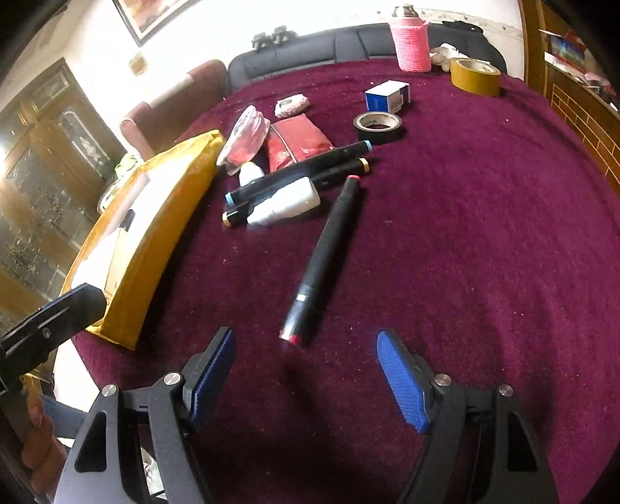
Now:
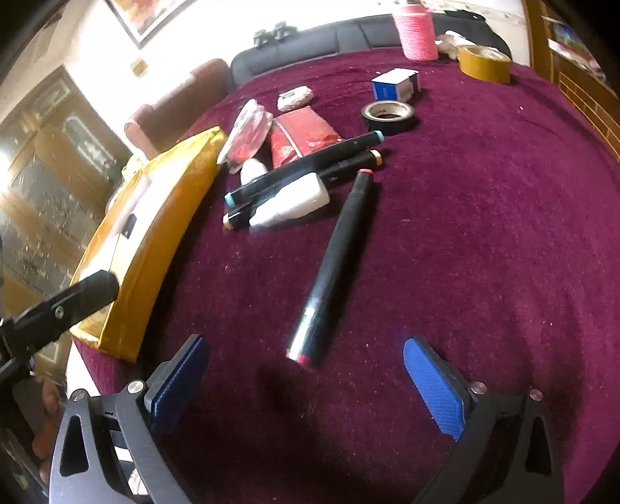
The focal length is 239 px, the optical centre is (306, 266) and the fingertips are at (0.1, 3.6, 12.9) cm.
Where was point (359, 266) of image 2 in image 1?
[346, 260]
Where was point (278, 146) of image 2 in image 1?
[275, 151]
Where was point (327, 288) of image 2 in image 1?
[316, 278]
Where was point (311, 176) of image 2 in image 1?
[304, 180]
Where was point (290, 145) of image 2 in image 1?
[286, 151]
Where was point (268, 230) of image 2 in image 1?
[264, 228]
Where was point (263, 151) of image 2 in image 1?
[260, 155]
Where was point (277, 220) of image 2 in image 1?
[273, 219]
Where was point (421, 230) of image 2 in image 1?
[402, 230]
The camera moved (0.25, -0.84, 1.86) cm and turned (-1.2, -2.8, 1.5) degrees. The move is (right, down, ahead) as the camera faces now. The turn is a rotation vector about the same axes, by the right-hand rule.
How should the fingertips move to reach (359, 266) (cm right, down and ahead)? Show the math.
In image 1: (346, 260)
Lens distortion: small
Corrected for the turn = (346, 260) rotated by (1.2, 2.8, -1.5) degrees = (358, 254)
Shift in y = 254 − 266 = -12 px
Pixels from centre = 254 − 266 = -12 px
Depth = (focal length × move down − pixels from centre × move ahead) / shift = (239 × (-0.84) − (-12) × 1.86) / (-12) = (-200.76 − (-22.32)) / (-12) = -178.44 / (-12) = 14.9 cm
Right of the camera = (x − centre x) × depth / focal length = (359 − 306) × 14.9 / 239 = 3.3 cm
Down from the camera = (y − centre y) × depth / focal length = (266 − 266) × 14.9 / 239 = 0.0 cm
From the fingertips = (right, down, depth) − fingertips = (3.3, 0.0, 14.9) − (0.1, 3.6, 12.9) = (3.2, -3.6, 2.0) cm
Between the fingers? no
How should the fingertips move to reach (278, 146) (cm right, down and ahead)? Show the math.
In image 1: (275, 151)
Lens distortion: small
Corrected for the turn = (275, 151) rotated by (1.2, 2.8, -1.5) degrees = (283, 146)
Shift in x = 283 − 278 = 5 px, too small to triangulate
Estimated depth ≈ 21.5 cm
Right of the camera ≈ -2.7 cm
Down from the camera ≈ -11.9 cm
From the fingertips = (right, down, depth) − fingertips = (-2.7, -11.9, 21.5) − (0.1, 3.6, 12.9) = (-2.8, -15.5, 8.6) cm
Between the fingers? no
